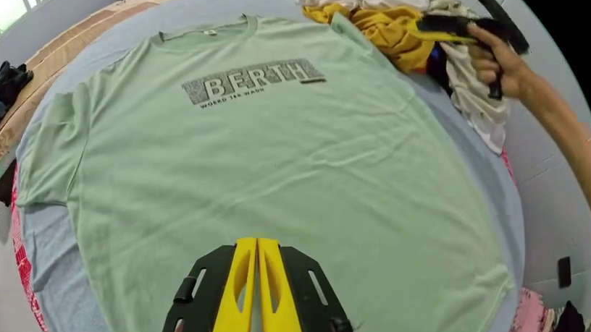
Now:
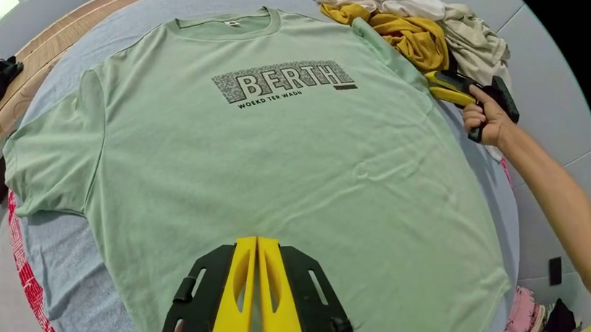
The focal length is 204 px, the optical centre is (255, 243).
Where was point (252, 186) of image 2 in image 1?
[203, 175]
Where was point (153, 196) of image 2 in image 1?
[119, 186]
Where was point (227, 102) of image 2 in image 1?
[191, 103]
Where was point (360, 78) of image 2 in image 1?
[331, 72]
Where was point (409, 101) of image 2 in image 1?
[387, 92]
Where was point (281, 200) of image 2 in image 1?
[229, 186]
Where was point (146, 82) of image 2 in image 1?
[127, 91]
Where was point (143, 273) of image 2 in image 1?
[105, 252]
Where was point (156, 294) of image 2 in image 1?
[114, 270]
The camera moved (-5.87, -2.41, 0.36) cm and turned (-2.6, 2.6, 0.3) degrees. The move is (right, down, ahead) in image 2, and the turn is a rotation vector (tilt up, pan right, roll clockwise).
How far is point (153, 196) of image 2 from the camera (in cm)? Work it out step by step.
Match in image 1: (119, 186)
Lens distortion: too large to triangulate
Depth ~ 16.9 cm
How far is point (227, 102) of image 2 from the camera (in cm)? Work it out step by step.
Match in image 1: (191, 103)
Lens distortion: too large to triangulate
Depth ~ 19.7 cm
